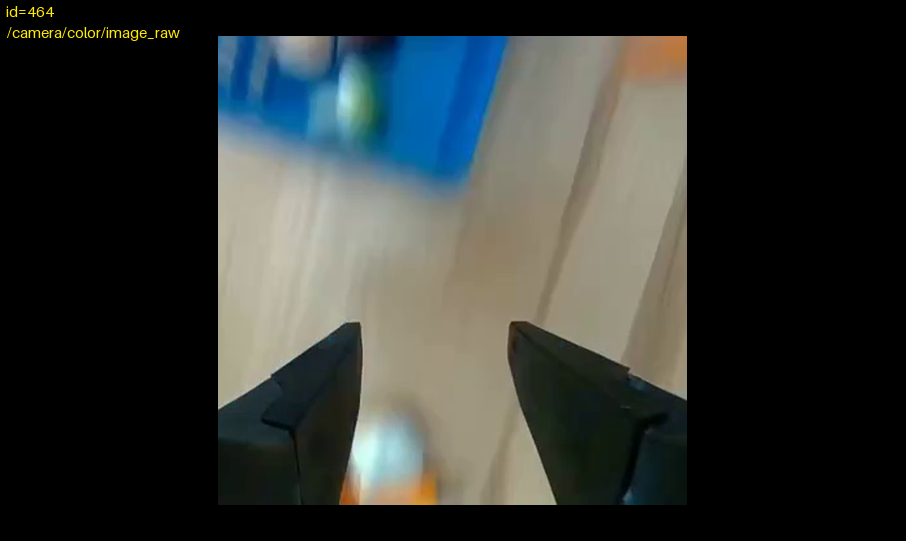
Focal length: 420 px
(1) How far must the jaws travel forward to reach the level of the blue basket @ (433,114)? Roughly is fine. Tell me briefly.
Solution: 11 cm or so.
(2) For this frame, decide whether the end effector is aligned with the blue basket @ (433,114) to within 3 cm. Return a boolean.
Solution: False
